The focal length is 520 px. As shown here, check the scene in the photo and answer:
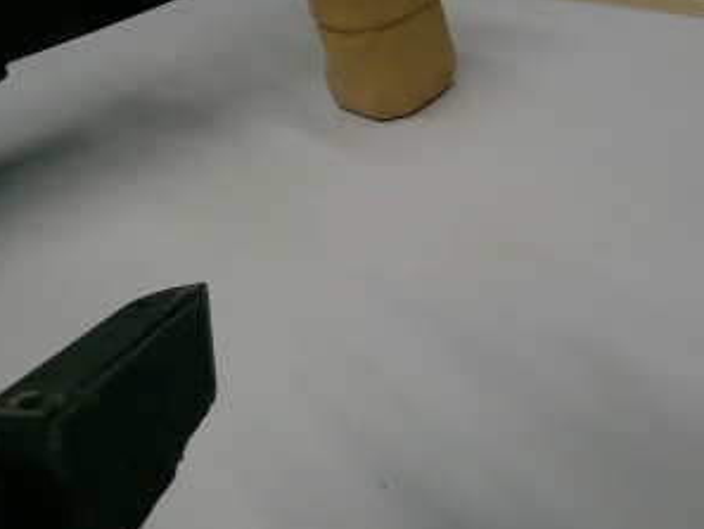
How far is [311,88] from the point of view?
0.38 meters

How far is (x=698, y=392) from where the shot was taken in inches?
6.15

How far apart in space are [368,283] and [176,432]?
150mm

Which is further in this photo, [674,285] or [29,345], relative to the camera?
[29,345]

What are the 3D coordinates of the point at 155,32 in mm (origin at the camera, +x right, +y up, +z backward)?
(-199, 238, -550)

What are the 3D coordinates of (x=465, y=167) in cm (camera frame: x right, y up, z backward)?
(6.1, 5.2, -27.0)

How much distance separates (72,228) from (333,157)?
0.15 m

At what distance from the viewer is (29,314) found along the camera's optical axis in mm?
268

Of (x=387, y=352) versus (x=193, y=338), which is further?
(x=387, y=352)

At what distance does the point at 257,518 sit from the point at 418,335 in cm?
8.4

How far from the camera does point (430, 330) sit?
0.20 metres

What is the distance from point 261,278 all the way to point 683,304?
7.01 inches

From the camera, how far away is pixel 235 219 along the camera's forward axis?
0.28m

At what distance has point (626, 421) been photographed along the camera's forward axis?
0.513 ft

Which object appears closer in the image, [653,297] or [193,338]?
[193,338]

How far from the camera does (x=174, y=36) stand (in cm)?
52.4

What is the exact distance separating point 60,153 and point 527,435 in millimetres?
375

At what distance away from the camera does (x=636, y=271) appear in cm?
19.6

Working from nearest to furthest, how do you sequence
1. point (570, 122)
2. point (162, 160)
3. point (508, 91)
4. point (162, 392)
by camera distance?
1. point (162, 392)
2. point (570, 122)
3. point (508, 91)
4. point (162, 160)

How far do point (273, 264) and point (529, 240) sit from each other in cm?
11.9

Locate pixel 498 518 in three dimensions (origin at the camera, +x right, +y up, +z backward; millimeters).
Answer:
(43, -75, -147)

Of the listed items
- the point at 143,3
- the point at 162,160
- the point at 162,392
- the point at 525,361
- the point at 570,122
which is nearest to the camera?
the point at 162,392

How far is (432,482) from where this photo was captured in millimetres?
160
